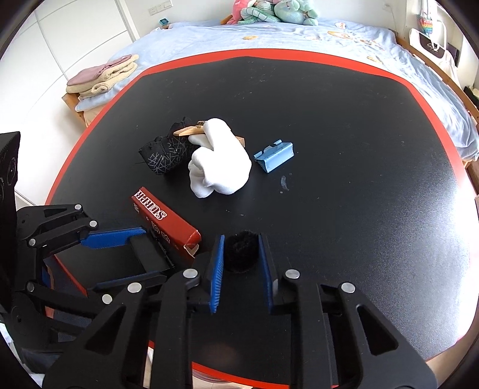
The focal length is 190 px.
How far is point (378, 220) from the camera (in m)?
0.118
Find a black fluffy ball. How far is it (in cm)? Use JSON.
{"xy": [241, 251], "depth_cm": 11.3}
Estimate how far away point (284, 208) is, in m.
0.139
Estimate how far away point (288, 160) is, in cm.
16.0
